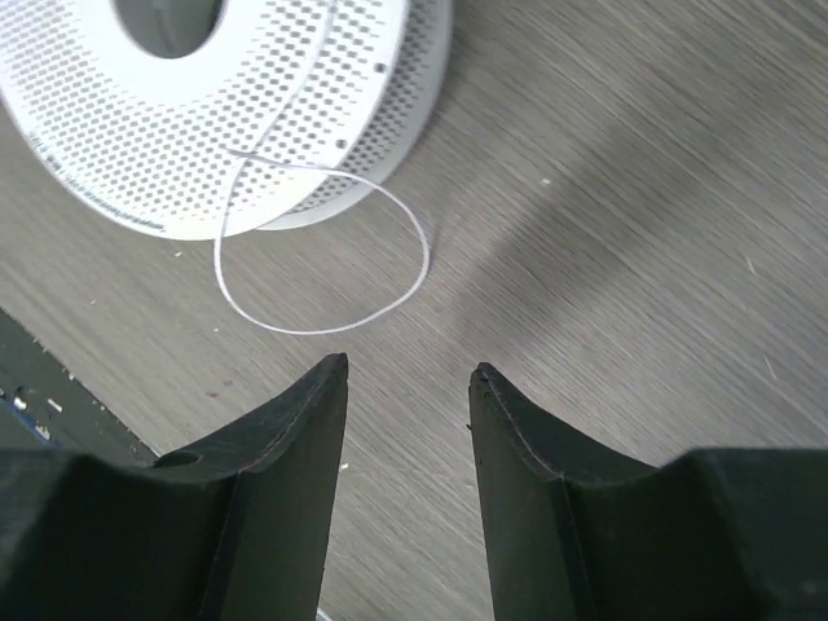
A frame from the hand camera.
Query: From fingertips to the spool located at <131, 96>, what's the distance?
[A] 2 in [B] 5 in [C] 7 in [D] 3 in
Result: [C] 7 in
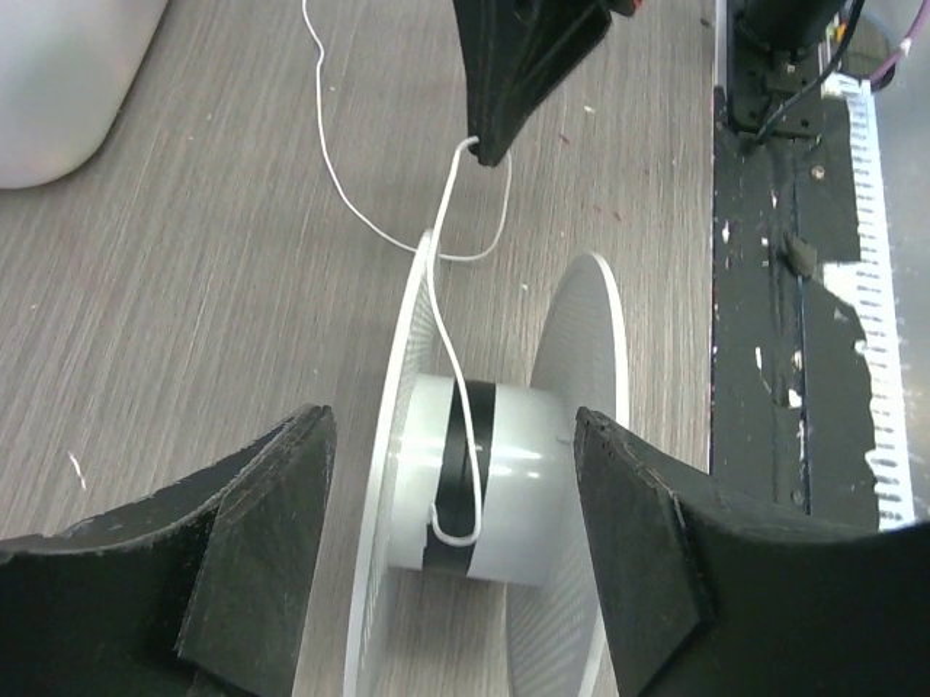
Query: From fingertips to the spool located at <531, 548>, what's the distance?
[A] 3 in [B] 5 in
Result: [A] 3 in
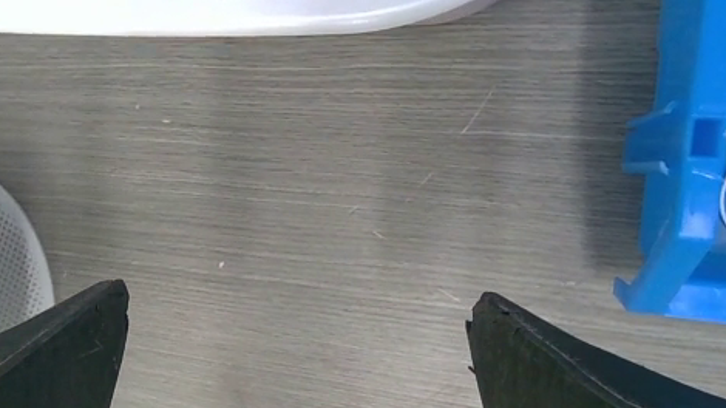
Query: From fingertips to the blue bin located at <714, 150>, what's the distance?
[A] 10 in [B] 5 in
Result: [B] 5 in
